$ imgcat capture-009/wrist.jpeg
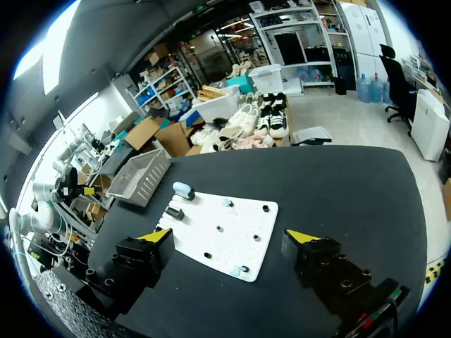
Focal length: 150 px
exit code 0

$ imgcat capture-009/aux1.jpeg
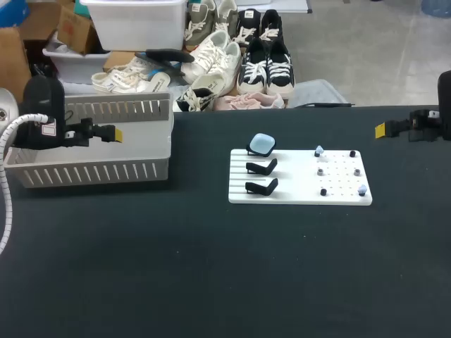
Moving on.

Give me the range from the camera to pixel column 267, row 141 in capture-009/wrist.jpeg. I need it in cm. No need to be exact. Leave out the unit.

69

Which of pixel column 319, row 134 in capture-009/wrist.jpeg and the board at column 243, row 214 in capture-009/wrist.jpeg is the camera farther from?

pixel column 319, row 134 in capture-009/wrist.jpeg

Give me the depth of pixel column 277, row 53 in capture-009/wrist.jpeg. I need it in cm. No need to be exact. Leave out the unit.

190

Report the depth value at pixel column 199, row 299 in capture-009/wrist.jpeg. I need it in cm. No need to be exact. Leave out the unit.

21

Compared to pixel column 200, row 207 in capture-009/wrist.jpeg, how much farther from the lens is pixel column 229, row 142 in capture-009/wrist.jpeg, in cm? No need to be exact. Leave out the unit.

50

